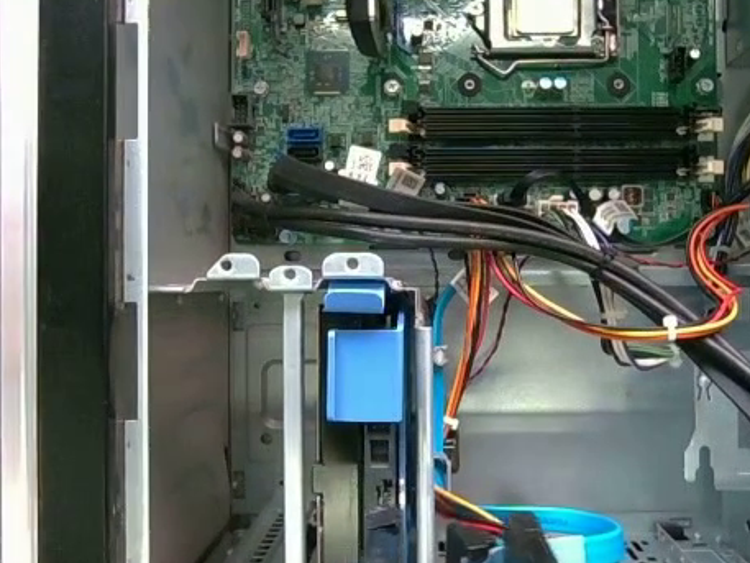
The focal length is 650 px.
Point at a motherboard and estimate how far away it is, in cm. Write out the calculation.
Pixel: (447, 36)
Opposite edges: (232, 57), (716, 57)
Size in the image = 716 − 232 = 484 px
True size ≈ 24.5 cm
Depth = focal length × true size / size in the image = 650 × 24.5 / 484 = 32.9 cm
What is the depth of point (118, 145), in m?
0.175
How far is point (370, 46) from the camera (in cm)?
29.2
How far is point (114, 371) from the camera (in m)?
0.173
